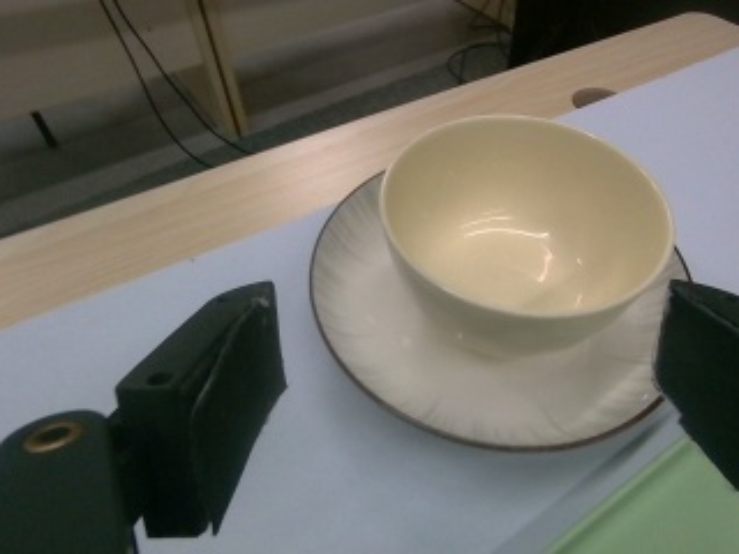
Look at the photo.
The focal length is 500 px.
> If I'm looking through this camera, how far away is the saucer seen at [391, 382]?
About 219 mm.
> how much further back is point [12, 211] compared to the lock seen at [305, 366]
No lock in view, so I can't say.
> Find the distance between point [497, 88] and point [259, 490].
About 373 mm.
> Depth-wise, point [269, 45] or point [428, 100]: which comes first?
Point [428, 100].
